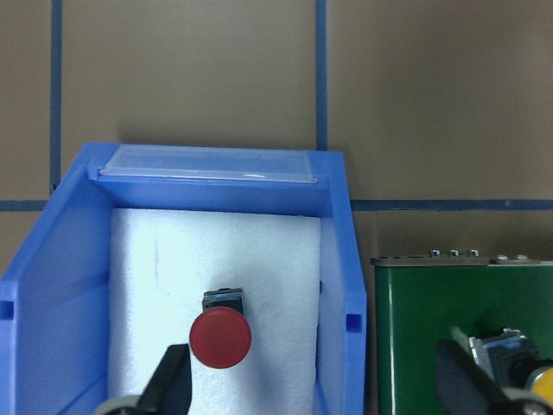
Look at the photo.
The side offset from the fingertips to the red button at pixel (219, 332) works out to 4.9 centimeters left.
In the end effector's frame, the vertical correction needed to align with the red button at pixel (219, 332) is 2.8 centimeters down.
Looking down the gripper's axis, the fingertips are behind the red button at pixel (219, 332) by 8.3 centimeters.
